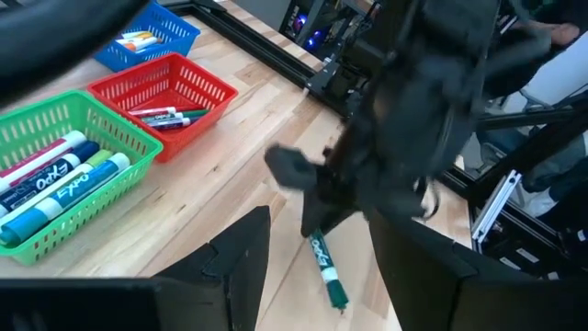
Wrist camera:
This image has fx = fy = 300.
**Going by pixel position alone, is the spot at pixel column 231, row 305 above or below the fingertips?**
In the image, the spot at pixel column 231, row 305 is below the fingertips.

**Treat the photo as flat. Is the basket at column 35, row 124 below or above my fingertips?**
The basket at column 35, row 124 appears above the fingertips in the photo.

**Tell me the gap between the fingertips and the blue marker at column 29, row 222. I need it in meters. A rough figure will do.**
Close to 0.25 m.

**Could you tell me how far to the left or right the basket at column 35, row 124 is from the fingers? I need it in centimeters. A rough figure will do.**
I'd say 26 cm to the left.

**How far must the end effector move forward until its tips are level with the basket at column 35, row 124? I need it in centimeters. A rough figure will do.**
That'd be 18 cm.

